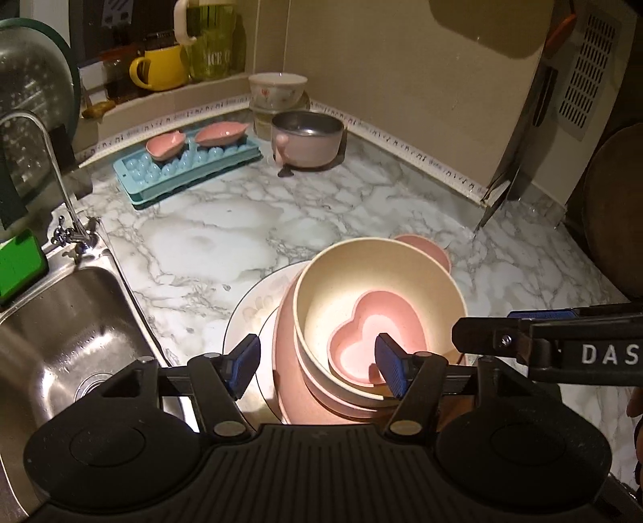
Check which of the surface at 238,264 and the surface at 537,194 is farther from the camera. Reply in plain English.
That's the surface at 537,194.
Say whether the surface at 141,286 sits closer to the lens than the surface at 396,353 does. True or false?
False.
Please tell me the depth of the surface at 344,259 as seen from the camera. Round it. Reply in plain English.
I'd estimate 0.21 meters.
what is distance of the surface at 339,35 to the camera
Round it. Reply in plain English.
Its depth is about 0.42 meters.
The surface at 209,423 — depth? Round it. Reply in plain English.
0.06 meters, roughly.
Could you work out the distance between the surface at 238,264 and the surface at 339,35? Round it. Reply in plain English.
About 0.44 meters, straight-line.
